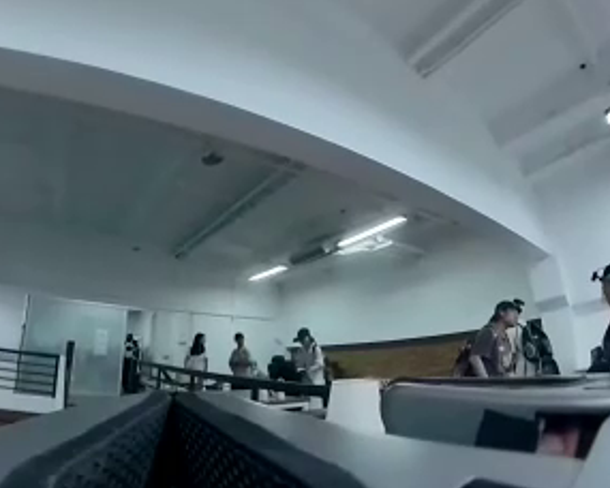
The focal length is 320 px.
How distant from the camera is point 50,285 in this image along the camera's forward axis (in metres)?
4.805

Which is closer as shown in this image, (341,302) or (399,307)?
(399,307)

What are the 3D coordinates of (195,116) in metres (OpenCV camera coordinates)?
(-0.438, -0.555, 1.279)

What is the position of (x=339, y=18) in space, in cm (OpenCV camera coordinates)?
(37.7, -170.3, 230.6)

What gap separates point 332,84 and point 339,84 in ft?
0.223

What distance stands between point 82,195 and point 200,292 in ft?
12.031

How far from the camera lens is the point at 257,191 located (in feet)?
14.671

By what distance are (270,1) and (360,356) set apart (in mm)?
5955

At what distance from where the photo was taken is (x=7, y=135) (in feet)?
8.314

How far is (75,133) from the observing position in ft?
9.436

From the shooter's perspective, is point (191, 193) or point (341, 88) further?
point (191, 193)

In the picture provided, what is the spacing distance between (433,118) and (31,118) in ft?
13.053

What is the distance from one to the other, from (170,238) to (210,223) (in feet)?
3.565

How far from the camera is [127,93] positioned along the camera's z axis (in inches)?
41.93

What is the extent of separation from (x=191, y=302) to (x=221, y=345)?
4.061ft

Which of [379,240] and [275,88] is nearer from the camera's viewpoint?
[275,88]

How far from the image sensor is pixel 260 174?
14.154ft

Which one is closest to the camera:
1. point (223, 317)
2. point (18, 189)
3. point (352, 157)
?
point (352, 157)

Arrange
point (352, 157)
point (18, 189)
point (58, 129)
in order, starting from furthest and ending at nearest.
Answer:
point (18, 189)
point (58, 129)
point (352, 157)

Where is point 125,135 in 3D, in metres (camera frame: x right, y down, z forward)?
(-1.946, -1.260, 3.132)

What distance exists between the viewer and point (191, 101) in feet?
3.936

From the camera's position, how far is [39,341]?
4.610 metres

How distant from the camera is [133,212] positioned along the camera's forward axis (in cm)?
476.0
